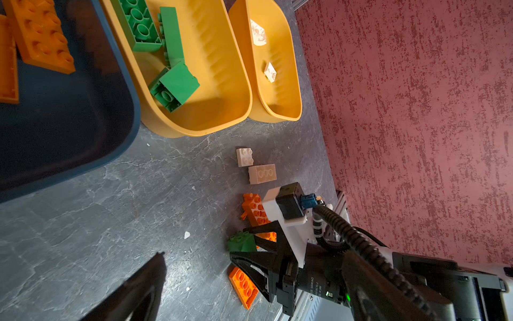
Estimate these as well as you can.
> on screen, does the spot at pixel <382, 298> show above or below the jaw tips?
below
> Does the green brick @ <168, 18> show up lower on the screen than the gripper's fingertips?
no
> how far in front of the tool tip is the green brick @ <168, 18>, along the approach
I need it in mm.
218 millimeters
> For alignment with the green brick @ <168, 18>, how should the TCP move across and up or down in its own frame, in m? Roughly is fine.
0.11 meters to the left / 0.13 meters up
